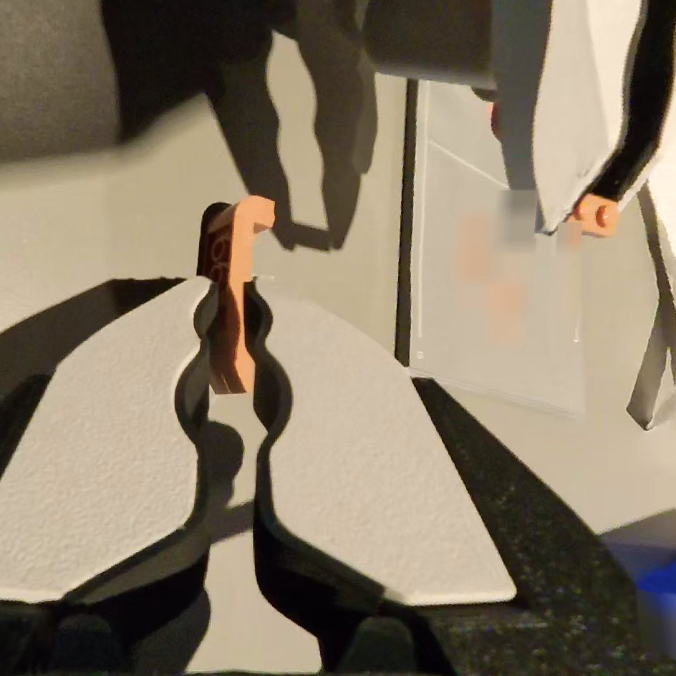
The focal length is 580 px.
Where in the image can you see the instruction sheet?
(490, 307)

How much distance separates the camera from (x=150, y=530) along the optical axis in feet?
0.221

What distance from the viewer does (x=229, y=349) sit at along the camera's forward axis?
0.469 feet

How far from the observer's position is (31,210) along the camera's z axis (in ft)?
0.427

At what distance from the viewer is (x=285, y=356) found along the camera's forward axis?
10.0cm

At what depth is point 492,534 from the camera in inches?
2.99

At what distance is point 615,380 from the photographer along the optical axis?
0.334 meters

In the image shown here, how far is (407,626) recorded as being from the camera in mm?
65

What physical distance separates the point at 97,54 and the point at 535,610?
0.159 m

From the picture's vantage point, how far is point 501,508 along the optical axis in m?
0.080

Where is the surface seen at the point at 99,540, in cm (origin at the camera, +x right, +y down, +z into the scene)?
(-2.9, 2.4, 6.5)

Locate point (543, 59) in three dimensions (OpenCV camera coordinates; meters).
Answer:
(0.035, -0.051, 0.114)
